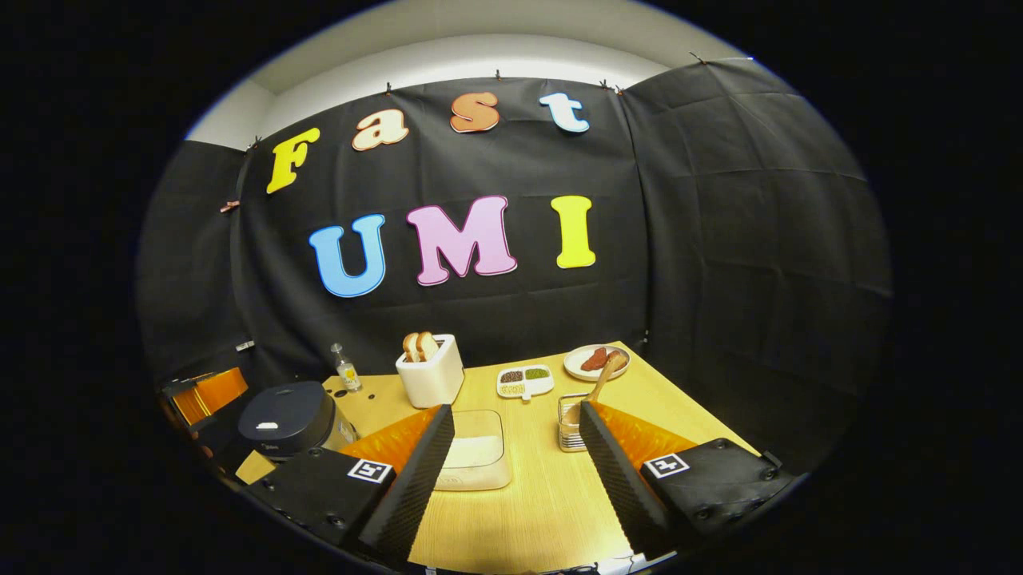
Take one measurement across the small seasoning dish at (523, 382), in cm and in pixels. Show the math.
True size ≈ 15.8 cm
Edges: (497, 387), (553, 380)
Apparent size = √((553 − 497)² + (387 − 380)²) = 56 px
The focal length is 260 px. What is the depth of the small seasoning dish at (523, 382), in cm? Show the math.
Depth = focal length × true size / apparent size = 260 × 15.8 / 56 = 73.4 cm
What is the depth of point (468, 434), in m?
0.46
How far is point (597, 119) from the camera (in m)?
0.92
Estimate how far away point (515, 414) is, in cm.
55.9
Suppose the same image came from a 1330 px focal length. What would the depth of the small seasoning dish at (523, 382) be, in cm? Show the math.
Depth = focal length × true size / apparent size = 1330 × 15.8 / 56 = 375.2 cm
